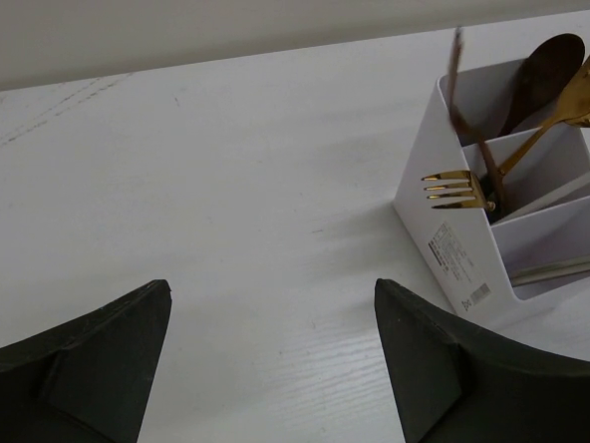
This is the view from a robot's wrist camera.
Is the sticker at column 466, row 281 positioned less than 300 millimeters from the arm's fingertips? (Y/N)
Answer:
Y
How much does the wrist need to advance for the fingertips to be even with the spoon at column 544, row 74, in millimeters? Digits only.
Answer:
177
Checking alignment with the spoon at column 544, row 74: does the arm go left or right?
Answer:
right
